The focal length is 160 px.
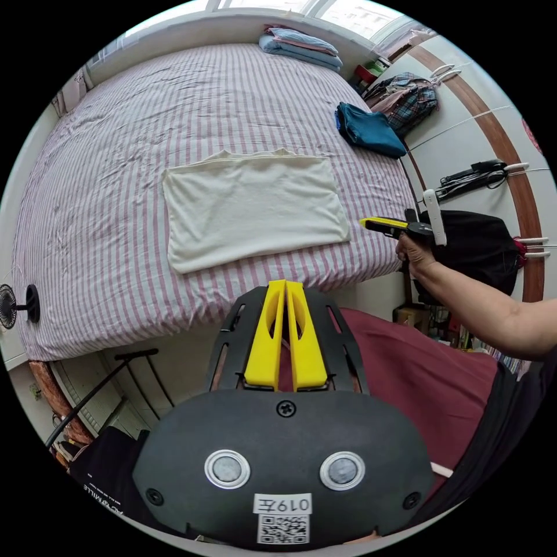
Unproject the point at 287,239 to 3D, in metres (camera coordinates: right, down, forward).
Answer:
(0.020, -0.117, 0.440)

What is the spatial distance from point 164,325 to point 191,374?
0.798 meters

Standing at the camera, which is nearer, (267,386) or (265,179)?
(267,386)

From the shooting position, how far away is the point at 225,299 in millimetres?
402

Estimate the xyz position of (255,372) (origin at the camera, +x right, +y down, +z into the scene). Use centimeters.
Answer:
(-1.1, 3.9, 6.3)

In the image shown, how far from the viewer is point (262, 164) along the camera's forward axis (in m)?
0.416

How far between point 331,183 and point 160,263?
570 mm

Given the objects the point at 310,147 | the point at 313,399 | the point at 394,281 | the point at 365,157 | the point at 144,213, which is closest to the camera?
the point at 313,399

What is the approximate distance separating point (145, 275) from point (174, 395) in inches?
43.25

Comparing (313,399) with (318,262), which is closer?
(313,399)

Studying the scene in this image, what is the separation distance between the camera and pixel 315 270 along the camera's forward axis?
0.461m

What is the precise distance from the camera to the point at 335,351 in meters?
0.071

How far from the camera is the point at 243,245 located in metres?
0.412

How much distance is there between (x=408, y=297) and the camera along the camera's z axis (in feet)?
4.673

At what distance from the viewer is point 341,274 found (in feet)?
1.613

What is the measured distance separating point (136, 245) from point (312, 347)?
1.678ft

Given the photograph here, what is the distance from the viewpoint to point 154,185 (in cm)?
34.3

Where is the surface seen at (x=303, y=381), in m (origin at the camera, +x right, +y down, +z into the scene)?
(0.010, 0.042, 0.060)

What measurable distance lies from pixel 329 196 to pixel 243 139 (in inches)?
13.62

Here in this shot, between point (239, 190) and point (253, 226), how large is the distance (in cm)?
11.5

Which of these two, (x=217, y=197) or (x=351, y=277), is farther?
(x=351, y=277)

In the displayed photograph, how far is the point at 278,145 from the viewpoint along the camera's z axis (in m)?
0.440

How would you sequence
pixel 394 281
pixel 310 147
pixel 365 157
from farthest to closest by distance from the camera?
pixel 394 281
pixel 365 157
pixel 310 147
